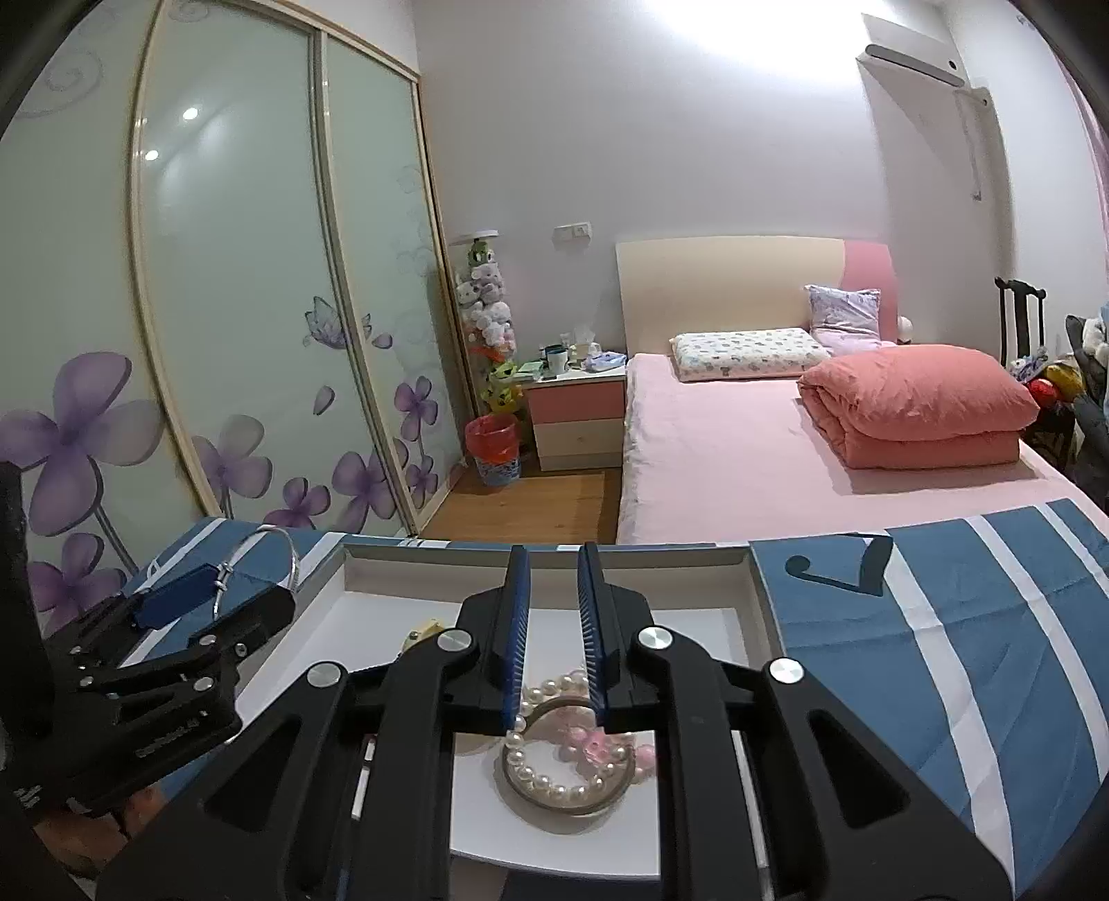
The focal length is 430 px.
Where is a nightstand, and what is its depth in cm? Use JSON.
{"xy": [575, 411], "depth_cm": 193.7}
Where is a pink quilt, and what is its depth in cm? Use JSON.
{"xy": [721, 461], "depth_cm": 106.1}
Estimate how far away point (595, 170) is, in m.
1.764
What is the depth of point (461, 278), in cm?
197.6
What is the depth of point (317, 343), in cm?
124.4
